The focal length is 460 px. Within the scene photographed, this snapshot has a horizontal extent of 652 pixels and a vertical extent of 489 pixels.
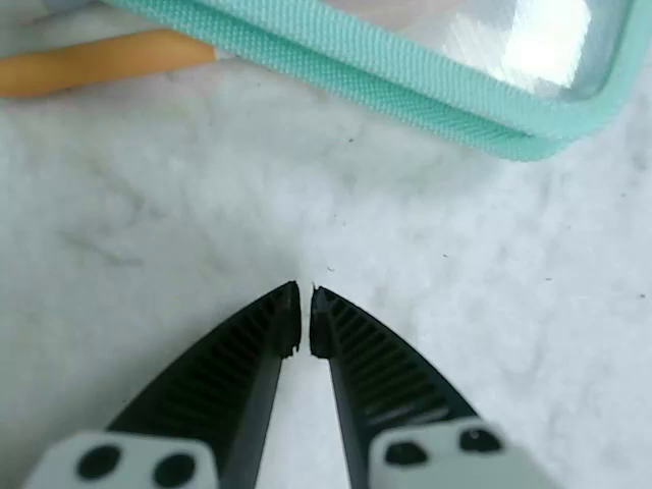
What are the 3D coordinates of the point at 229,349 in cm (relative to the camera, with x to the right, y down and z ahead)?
(-2.6, 2.5, 11.0)

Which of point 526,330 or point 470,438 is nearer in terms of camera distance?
point 470,438

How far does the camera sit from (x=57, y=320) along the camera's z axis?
0.482 feet

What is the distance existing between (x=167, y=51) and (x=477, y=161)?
0.115 m

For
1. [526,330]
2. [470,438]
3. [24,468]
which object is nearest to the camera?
[470,438]

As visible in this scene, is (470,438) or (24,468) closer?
(470,438)

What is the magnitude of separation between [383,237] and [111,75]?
0.104 m

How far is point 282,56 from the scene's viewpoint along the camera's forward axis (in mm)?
141

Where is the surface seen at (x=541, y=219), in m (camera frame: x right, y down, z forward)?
(0.080, -0.010, 0.180)

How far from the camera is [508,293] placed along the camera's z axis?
17.7 cm

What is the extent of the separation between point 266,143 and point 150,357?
0.270 feet

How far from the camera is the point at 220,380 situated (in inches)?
3.86

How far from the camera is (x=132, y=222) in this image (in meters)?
0.152

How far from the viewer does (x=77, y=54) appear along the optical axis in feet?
0.456

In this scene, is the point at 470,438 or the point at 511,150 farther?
the point at 511,150

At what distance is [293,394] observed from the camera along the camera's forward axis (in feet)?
0.525

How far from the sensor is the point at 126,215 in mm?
153

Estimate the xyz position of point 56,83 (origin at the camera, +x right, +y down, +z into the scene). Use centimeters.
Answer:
(-8.5, -4.9, 14.0)

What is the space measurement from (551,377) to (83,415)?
0.167m

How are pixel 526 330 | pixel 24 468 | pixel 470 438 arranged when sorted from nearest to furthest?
pixel 470 438
pixel 24 468
pixel 526 330

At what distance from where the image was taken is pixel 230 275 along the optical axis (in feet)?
0.517

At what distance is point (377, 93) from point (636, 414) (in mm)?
165

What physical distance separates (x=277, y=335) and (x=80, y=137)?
0.096 metres
